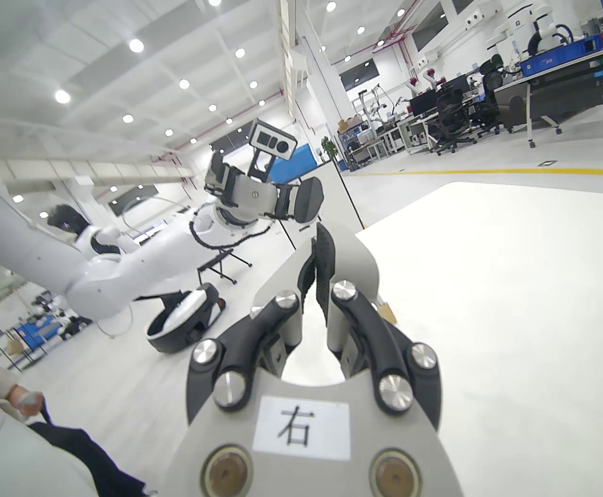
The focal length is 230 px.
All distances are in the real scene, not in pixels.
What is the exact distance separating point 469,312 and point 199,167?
285.36 inches

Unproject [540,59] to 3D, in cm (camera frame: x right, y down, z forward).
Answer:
(223.3, -169.0, 194.7)

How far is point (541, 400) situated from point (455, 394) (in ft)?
0.20

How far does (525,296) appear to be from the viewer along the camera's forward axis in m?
0.23

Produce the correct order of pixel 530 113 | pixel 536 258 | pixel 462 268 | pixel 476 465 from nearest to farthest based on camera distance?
pixel 476 465 < pixel 536 258 < pixel 462 268 < pixel 530 113

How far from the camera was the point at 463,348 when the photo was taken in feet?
0.72

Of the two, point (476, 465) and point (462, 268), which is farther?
point (462, 268)

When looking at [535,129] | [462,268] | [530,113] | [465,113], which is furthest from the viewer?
[465,113]

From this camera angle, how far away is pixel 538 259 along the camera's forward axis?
259mm

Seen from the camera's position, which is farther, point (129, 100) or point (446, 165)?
point (129, 100)

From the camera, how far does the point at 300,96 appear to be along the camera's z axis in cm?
623.0

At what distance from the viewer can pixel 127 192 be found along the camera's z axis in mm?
5435

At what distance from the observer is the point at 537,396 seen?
0.504ft

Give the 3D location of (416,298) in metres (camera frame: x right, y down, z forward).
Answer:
(0.151, 0.088, 0.311)

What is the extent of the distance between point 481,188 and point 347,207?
1.70 metres

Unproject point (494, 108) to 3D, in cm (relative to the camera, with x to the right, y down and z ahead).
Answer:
(301.6, -205.0, 351.0)

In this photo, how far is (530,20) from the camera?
2.56m

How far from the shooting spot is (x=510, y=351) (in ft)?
0.63

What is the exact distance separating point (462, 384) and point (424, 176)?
373.4 cm

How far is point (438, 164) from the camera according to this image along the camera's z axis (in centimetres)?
362.4

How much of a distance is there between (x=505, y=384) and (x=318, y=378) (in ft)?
0.62

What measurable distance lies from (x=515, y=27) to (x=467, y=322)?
4841 mm
